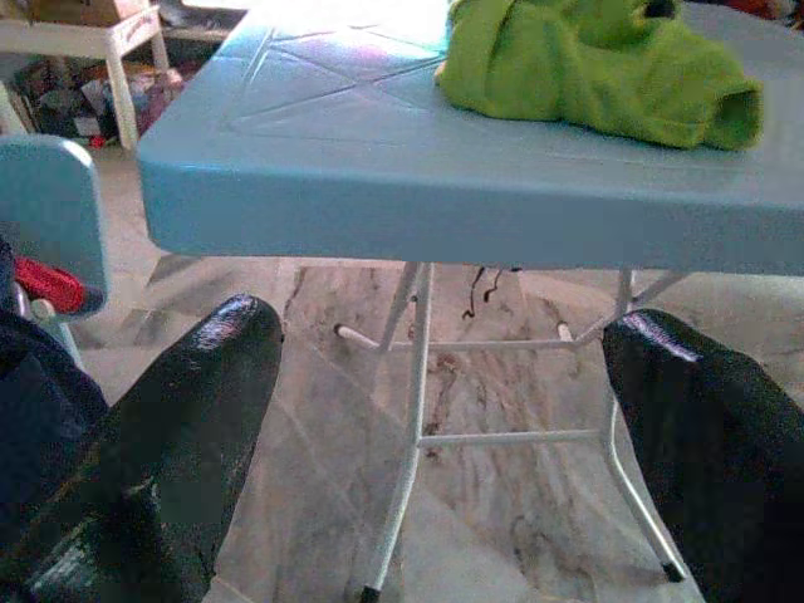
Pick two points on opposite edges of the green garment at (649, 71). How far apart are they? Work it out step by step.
Physical size ≈ 14.5 cm
Endpoints: (451, 39), (761, 90)
Apparent size = sqrt((761 - 451)^2 + (90 - 39)^2) = 314 px
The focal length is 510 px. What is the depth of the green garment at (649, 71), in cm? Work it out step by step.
Depth = focal length * physical size / apparent size = 510 * 14.5 / 314 = 23.6 cm
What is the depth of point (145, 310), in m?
1.199
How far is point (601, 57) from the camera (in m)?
0.246
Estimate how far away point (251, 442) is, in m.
0.089
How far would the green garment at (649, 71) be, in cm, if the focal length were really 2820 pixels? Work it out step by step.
Depth = focal length * physical size / apparent size = 2820 * 14.5 / 314 = 130.2 cm
